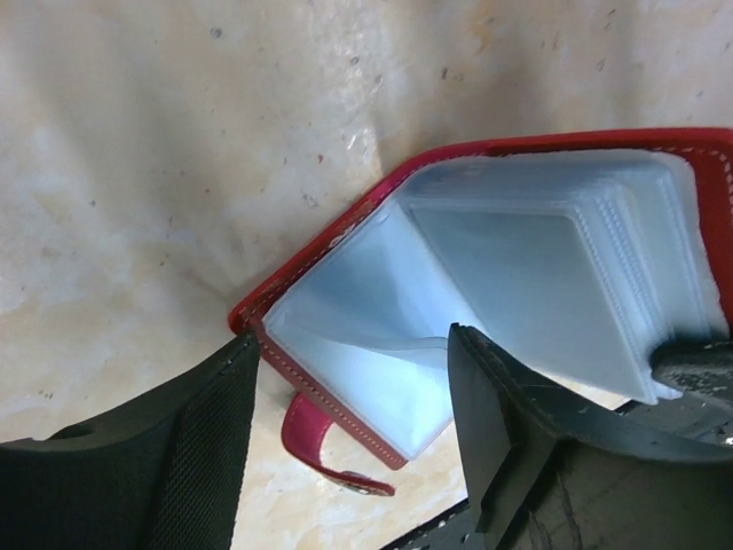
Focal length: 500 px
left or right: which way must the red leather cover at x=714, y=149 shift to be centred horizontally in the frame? left
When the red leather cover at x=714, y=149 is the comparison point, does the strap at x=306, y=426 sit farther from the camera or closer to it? farther
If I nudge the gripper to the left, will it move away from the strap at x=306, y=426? Nope
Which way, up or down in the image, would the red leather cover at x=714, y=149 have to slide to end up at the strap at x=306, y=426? down
